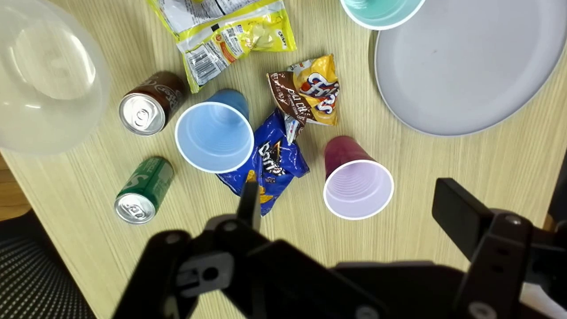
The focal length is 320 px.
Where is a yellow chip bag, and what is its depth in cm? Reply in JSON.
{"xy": [234, 42], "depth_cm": 41.2}
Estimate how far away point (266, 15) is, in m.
0.403
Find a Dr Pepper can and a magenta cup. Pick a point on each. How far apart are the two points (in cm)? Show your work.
Dr Pepper can: pixel (153, 104), depth: about 37.9 cm
Magenta cup: pixel (356, 181), depth: about 49.7 cm
Offset across the image: about 28.1 cm
Depth offset = 49.7 - 37.9 = 11.8 cm
Distance = sqrt(offset across the image^2 + depth offset^2) = sqrt(28.1^2 + 11.8^2) = 30.5 cm
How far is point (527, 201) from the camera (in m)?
0.583
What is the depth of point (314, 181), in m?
0.555
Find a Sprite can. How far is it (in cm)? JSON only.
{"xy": [144, 190], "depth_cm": 44.0}
